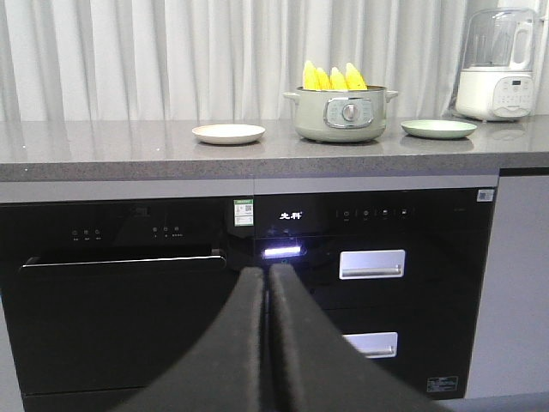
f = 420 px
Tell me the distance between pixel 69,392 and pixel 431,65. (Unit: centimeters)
150.0cm

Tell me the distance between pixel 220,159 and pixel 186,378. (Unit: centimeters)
87.6cm

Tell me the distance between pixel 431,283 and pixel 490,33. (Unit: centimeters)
89.5cm

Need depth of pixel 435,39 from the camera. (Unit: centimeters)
150.5cm

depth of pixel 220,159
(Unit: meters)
0.934m

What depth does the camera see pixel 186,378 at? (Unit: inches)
2.7in

